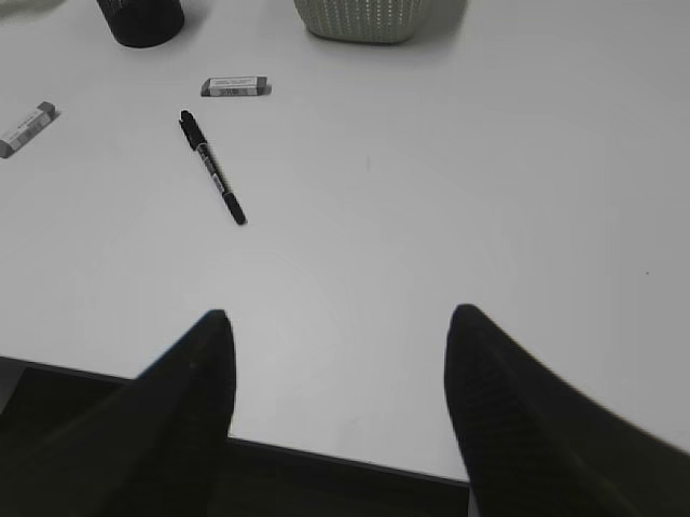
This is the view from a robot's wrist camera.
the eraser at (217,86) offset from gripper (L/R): Left: 11 cm
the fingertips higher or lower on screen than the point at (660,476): Higher
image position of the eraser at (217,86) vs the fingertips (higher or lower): Higher
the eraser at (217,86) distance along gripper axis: 42 cm
